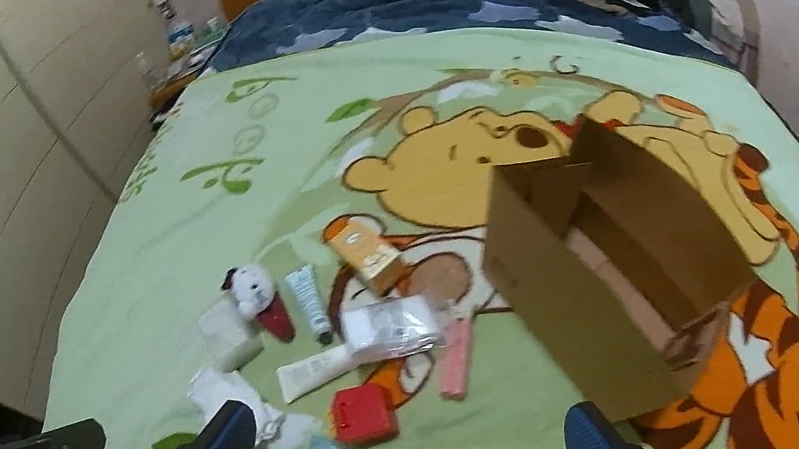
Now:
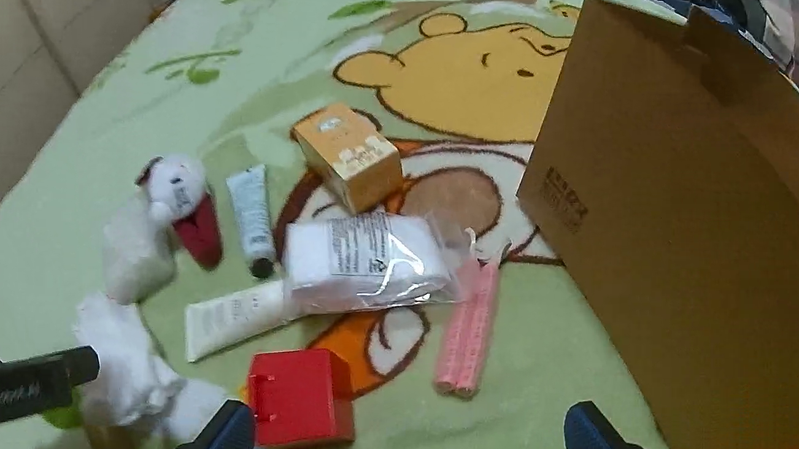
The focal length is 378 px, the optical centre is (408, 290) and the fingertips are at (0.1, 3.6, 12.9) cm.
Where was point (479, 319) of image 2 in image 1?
[462, 353]
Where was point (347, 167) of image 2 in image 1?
[370, 270]
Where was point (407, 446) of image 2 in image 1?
[429, 432]
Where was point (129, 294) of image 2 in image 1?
[232, 365]
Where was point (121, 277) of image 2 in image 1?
[227, 355]
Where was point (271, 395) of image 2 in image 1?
[349, 413]
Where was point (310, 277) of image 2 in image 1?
[363, 344]
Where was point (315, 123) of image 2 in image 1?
[342, 238]
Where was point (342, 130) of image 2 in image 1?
[362, 243]
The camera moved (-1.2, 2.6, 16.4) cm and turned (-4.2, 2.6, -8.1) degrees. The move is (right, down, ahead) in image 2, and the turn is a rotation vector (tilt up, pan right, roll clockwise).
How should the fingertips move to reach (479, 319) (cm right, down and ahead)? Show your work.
In image 1: (462, 353)
Lens distortion: small
With the camera's turn undone = (462, 353) rotated by (4.2, -2.6, 8.1) degrees = (437, 330)
Parallax in x = 437 - 479 = -42 px
Pixels from centre = 437 - 408 = 29 px
Depth = (focal length * move right - pixels from centre * move ahead) / parallax = (378 * (-1.2) - 29 * 16.4) / (-42) = (-453.6 - 475.6) / (-42) = -929.2 / (-42) = 22.1 cm
Right of the camera = (x - centre x) * depth / focal length = (479 - 408) * 22.1 / 378 = 4.2 cm
Down from the camera = (y - centre y) * depth / focal length = (319 - 290) * 22.1 / 378 = 1.7 cm
From the fingertips = (right, down, depth) - fingertips = (4.2, 1.7, 22.1) - (0.1, 3.6, 12.9) = (4.1, -1.9, 9.2) cm
Between the fingers? no
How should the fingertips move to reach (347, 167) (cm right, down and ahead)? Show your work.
In image 1: (370, 270)
Lens distortion: too large to triangulate
Estimated depth ~ 25.2 cm
Right of the camera ~ -4.3 cm
Down from the camera ~ -8.6 cm
From the fingertips = (right, down, depth) - fingertips = (-4.3, -8.6, 25.2) - (0.1, 3.6, 12.9) = (-4.4, -12.2, 12.3) cm
Between the fingers? no
